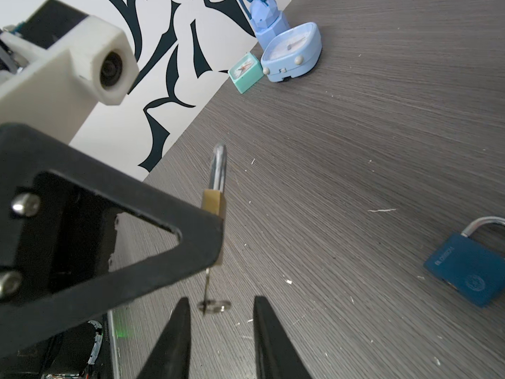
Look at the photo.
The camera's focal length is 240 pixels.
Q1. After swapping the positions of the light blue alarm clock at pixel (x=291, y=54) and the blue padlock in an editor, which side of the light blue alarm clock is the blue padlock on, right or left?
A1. left

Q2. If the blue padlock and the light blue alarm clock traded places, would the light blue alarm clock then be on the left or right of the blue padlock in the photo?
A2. right

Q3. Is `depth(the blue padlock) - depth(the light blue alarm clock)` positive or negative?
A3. negative

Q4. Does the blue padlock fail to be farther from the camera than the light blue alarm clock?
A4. yes

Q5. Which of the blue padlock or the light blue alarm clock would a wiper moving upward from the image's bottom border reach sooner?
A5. the blue padlock

